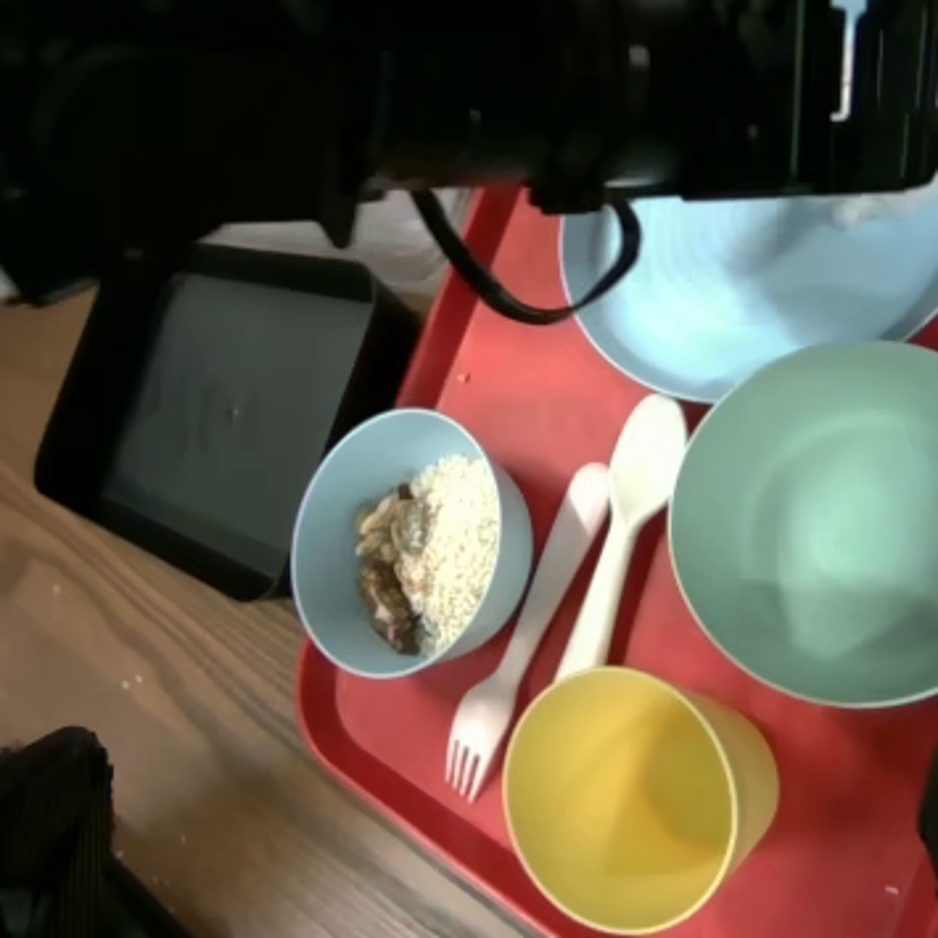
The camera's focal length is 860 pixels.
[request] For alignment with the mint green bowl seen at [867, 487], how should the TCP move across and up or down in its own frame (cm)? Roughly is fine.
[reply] right 13 cm, down 7 cm
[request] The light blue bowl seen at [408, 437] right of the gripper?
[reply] no
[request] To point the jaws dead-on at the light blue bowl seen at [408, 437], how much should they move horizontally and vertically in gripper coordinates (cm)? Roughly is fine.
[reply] left 5 cm, down 9 cm
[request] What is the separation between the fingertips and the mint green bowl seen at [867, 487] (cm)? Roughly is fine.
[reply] 26 cm
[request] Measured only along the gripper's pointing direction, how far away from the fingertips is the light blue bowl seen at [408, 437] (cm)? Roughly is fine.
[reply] 30 cm
